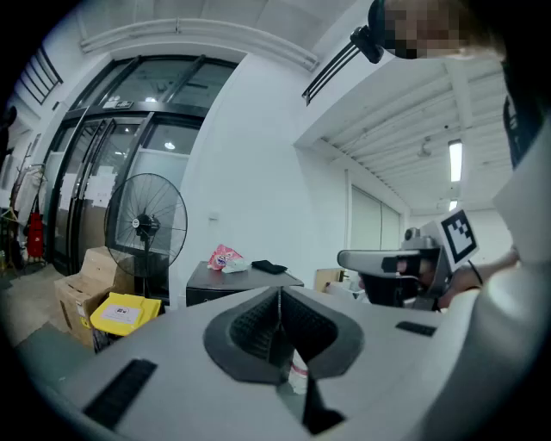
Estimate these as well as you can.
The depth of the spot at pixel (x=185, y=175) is 111 centimetres.
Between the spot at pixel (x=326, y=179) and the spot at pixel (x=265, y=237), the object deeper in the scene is the spot at pixel (x=326, y=179).
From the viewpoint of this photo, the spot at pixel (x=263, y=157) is 147 centimetres away.
